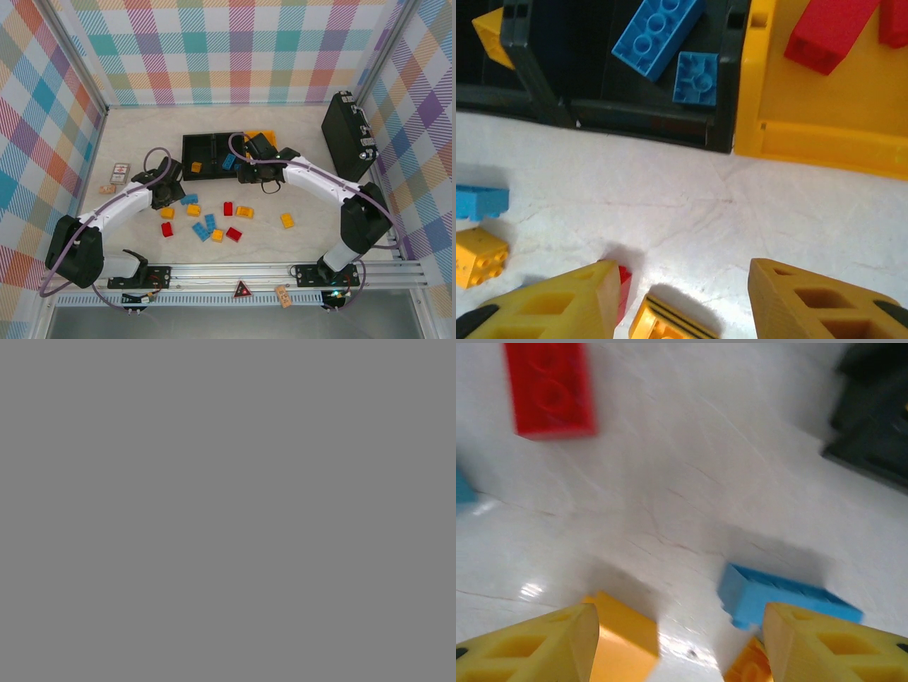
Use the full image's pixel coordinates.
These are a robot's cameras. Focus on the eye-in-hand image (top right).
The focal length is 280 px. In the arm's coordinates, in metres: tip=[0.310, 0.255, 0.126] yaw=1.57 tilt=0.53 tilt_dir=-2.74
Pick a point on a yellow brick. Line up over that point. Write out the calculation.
Yellow brick: pixel (668, 321)
Where the gripper would land: (716, 221)
Gap right in the picture: about -0.033 m
Gap up in the picture: about -0.068 m
Picture right, in the arm's axes = (cos(yaw), sin(yaw)) = (cos(1.57), sin(1.57)) = (0.001, 1.000)
Picture up, in the arm's axes = (-sin(yaw), cos(yaw)) = (-1.000, 0.001)
Move = gap right * picture right + gap up * picture up = -0.033 * (0.001, 1.000) + (-0.068) * (-1.000, 0.001) = (0.068, -0.033) m
Goal = tip + move = (0.310, 0.255) + (0.068, -0.033) = (0.378, 0.222) m
Length of the move = sqrt(0.068^2 + (-0.033)^2) = 0.076 m
Lined up to begin with (within 0.02 m)? 0.076 >= 0.02, so no
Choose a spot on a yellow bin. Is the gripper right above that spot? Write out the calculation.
Yellow bin: pixel (823, 134)
Where the gripper would land: (716, 221)
Gap right in the picture: about 0.061 m
Gap up in the picture: about 0.053 m
Picture right, in the arm's axes = (cos(yaw), sin(yaw)) = (cos(1.57), sin(1.57)) = (0.001, 1.000)
Picture up, in the arm's axes = (-sin(yaw), cos(yaw)) = (-1.000, 0.001)
Move = gap right * picture right + gap up * picture up = 0.061 * (0.001, 1.000) + 0.053 * (-1.000, 0.001) = (-0.053, 0.061) m
Goal = tip + move = (0.310, 0.255) + (-0.053, 0.061) = (0.257, 0.316) m
Length of the move = sqrt((-0.053)^2 + 0.061^2) = 0.081 m
Lined up (within 0.02 m)? 0.081 >= 0.02, so no
